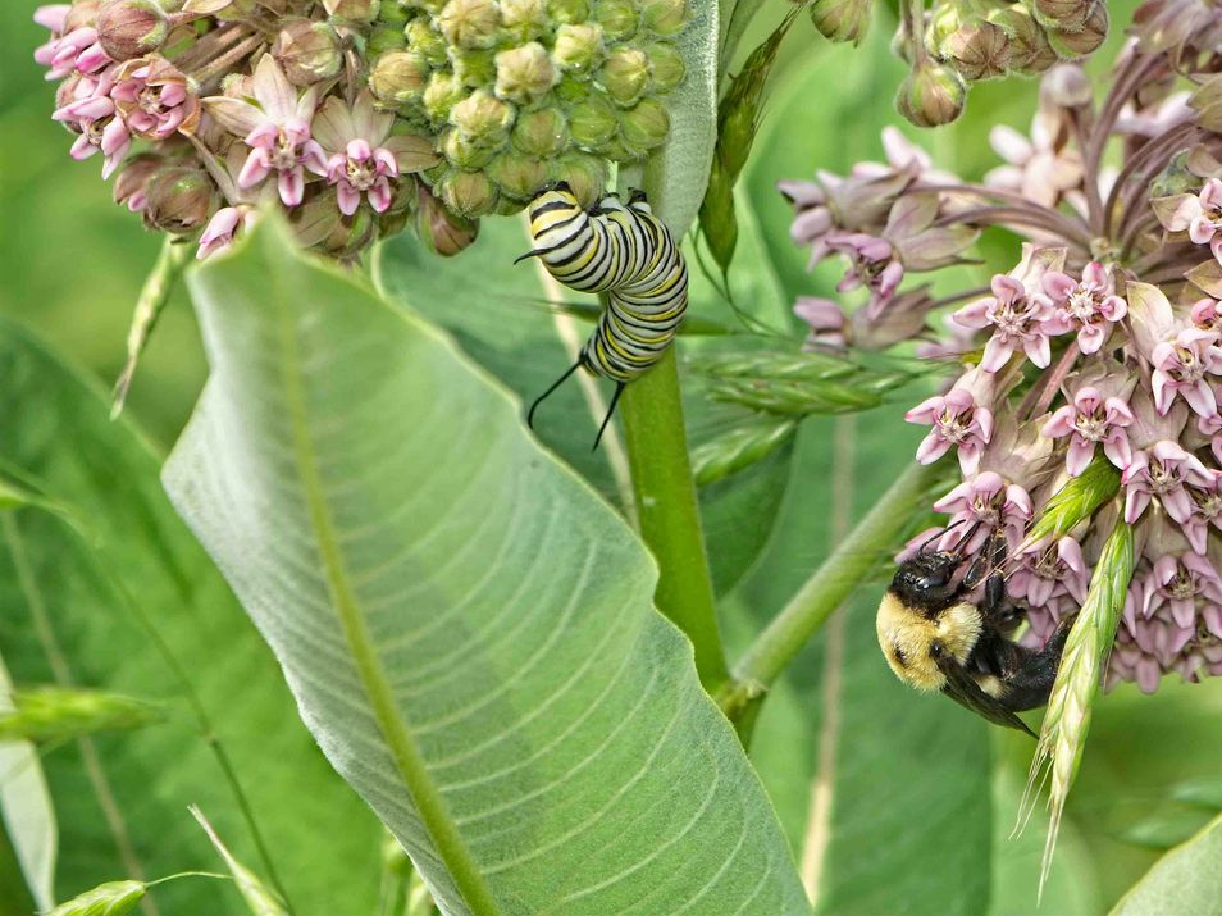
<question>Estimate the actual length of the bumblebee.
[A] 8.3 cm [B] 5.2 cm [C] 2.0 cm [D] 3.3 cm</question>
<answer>C</answer>
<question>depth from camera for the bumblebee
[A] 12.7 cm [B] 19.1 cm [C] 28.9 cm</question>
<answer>C</answer>
